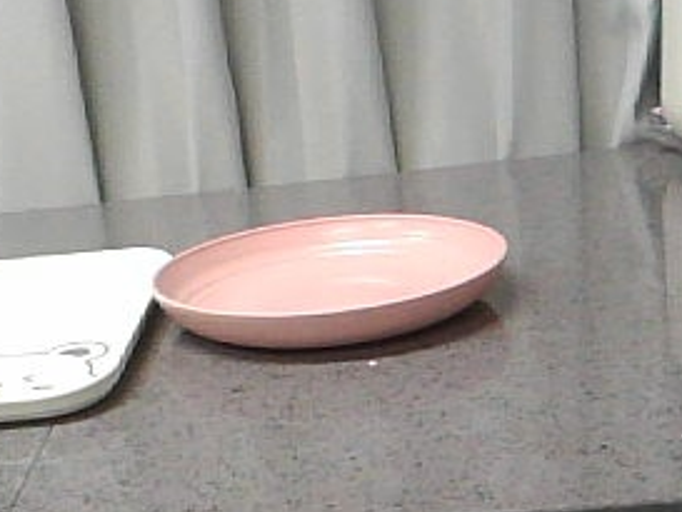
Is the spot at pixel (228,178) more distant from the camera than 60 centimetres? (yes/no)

Yes

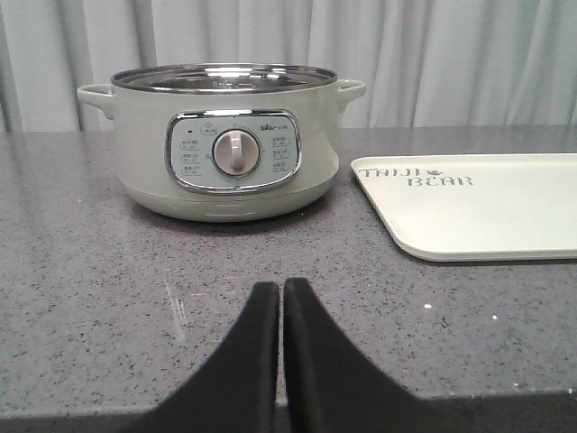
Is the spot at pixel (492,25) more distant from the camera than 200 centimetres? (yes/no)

No

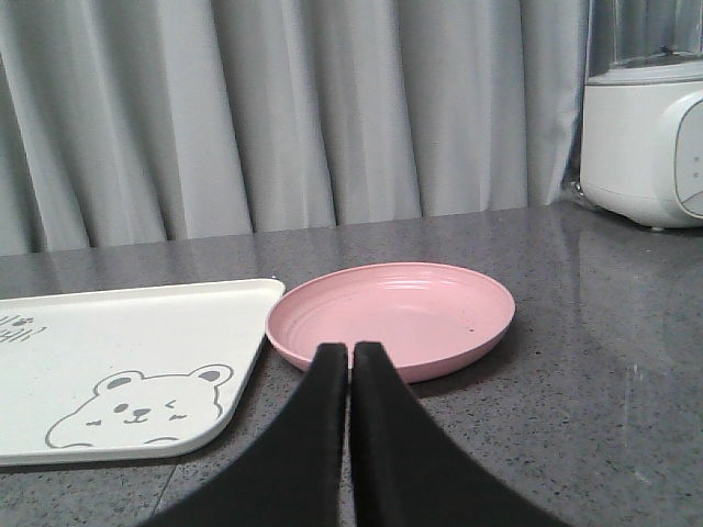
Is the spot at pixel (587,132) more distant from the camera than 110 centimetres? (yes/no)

No

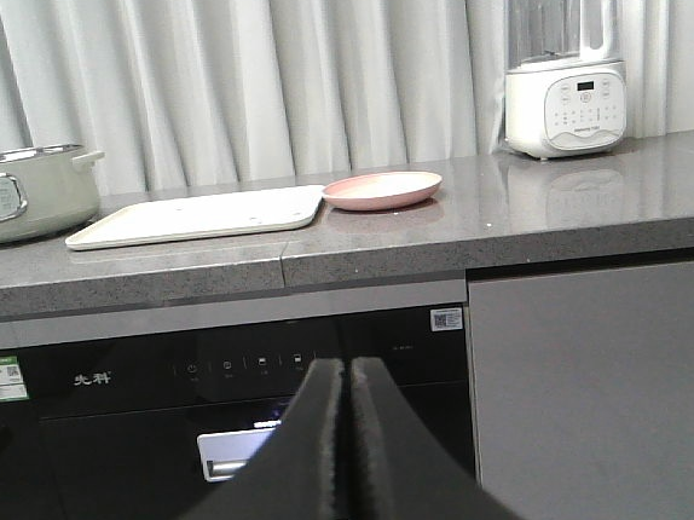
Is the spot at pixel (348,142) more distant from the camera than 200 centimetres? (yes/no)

No

